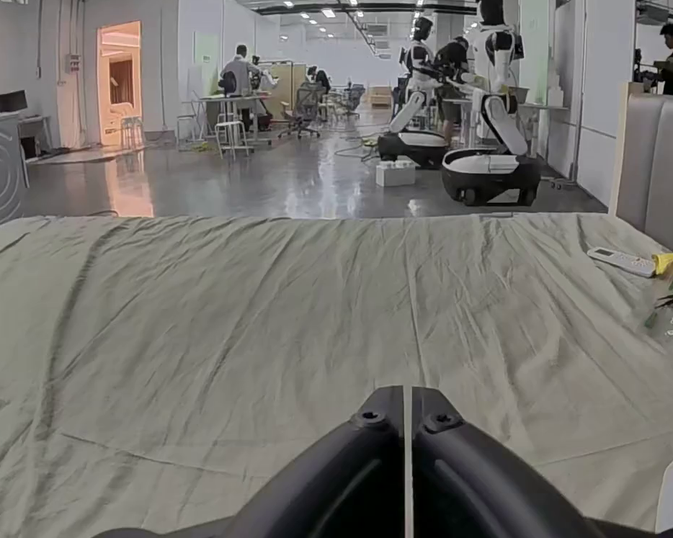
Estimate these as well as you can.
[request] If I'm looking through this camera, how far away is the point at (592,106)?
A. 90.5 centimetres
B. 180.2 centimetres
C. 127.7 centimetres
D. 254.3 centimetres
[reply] D
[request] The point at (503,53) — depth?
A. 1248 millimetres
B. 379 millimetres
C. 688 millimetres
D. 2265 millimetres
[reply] D
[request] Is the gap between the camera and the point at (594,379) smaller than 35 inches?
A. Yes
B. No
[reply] A
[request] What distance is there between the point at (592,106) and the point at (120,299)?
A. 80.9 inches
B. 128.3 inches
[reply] B
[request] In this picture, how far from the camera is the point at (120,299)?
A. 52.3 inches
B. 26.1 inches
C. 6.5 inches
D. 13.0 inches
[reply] B
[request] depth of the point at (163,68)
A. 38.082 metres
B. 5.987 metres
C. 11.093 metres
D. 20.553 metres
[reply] B
